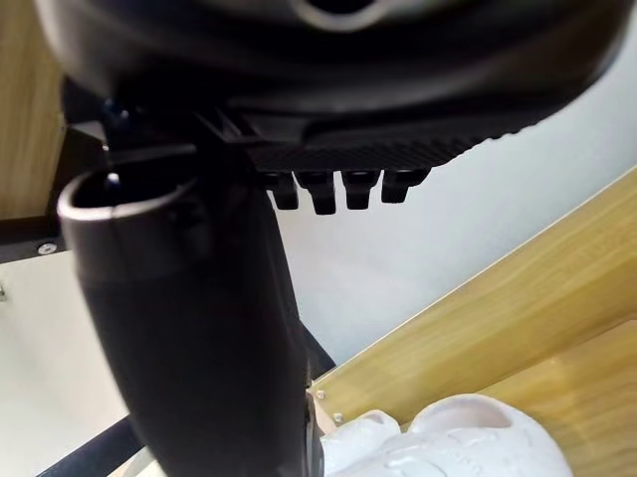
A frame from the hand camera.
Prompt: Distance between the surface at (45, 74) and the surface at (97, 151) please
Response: About 7.0 centimetres

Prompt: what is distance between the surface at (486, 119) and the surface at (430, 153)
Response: About 1.4 centimetres

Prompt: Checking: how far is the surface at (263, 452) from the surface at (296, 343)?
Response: About 2.5 centimetres

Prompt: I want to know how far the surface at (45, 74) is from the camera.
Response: About 16.8 centimetres

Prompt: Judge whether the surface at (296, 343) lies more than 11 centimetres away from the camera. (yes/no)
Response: No

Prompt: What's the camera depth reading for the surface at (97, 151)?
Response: About 23.0 centimetres

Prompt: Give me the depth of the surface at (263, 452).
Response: About 6.8 centimetres

